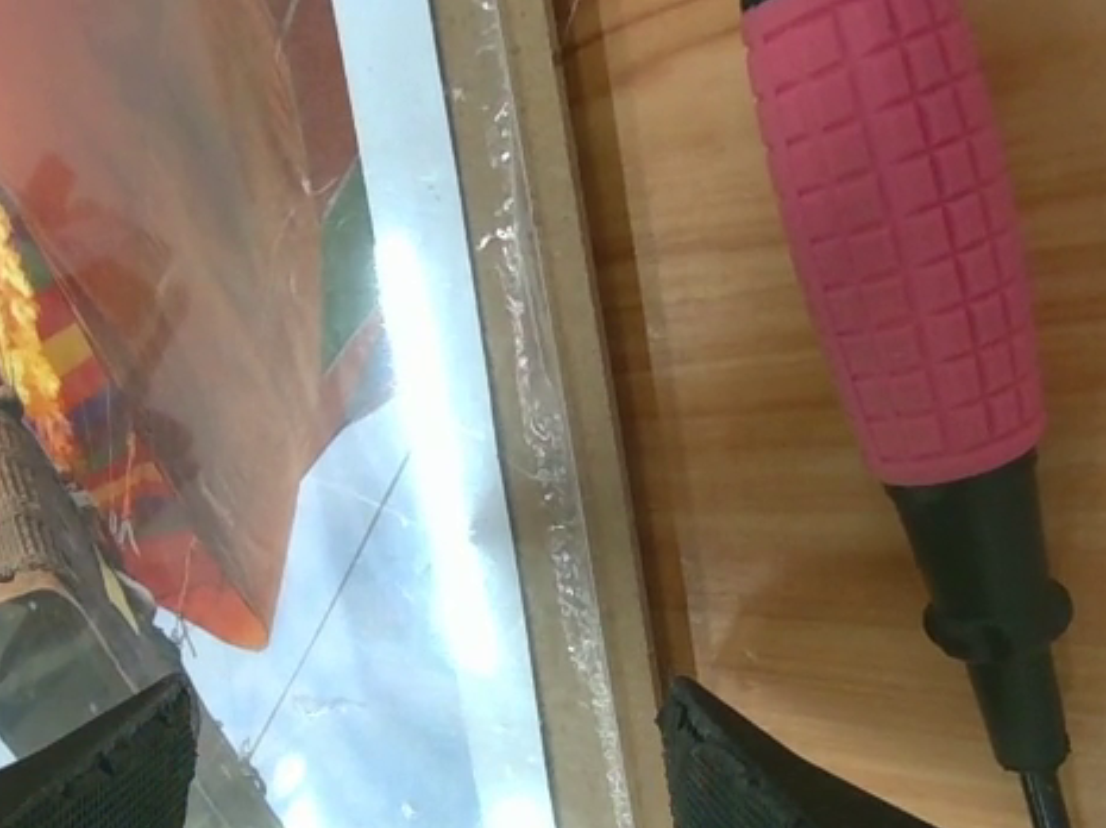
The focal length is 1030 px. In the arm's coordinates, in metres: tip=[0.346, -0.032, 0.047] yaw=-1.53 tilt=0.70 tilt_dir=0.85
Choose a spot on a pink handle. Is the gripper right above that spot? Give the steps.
Pink handle: pixel (866, 70)
Where the gripper would land: (509, 633)
Error right in the picture ≈ 0.049 m
Error up in the picture ≈ 0.081 m
Picture right, in the arm's axes = (cos(yaw), sin(yaw)) = (cos(-1.53), sin(-1.53)) = (0.041, -0.999)
Picture up, in the arm's axes = (-sin(yaw), cos(yaw)) = (0.999, 0.041)
Move = error right · picture right + error up · picture up = 0.049 · (0.041, -0.999) + 0.081 · (0.999, 0.041) = (0.083, -0.046) m
Goal = tip + move = (0.346, -0.032) + (0.083, -0.046) = (0.429, -0.078) m
Length of the move = √(0.083² + (-0.046)²) = 0.095 m
Lined up (within 0.02 m)? 0.095 ≥ 0.02, so no
